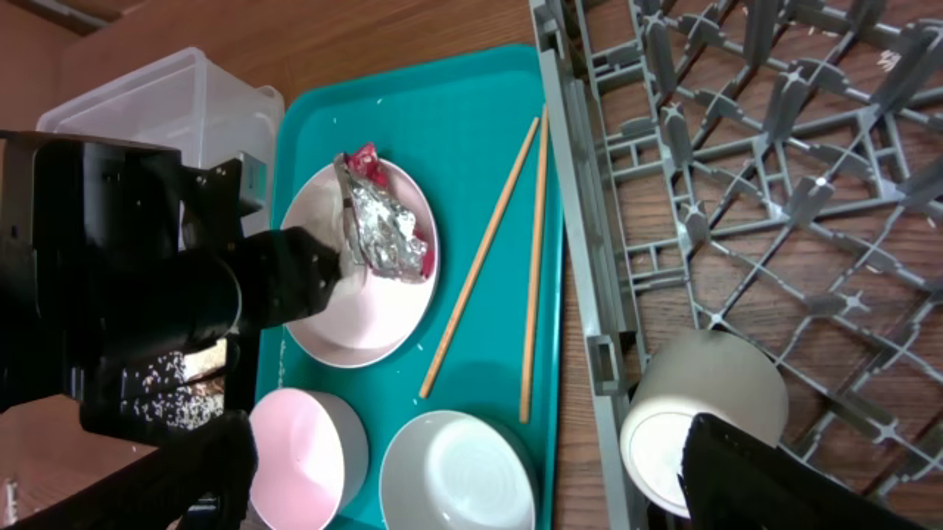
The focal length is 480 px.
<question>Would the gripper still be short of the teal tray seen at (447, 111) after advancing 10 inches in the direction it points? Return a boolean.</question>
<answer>True</answer>
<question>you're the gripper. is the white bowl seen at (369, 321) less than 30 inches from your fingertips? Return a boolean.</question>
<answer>True</answer>
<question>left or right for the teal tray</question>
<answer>Confirmed: left.</answer>
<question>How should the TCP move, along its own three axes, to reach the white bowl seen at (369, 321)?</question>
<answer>Move the gripper 3.5 inches to the left, 5.9 inches down and 11.4 inches forward.</answer>
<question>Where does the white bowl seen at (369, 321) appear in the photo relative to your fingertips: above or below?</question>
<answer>The white bowl seen at (369, 321) appears above the fingertips in the photo.</answer>
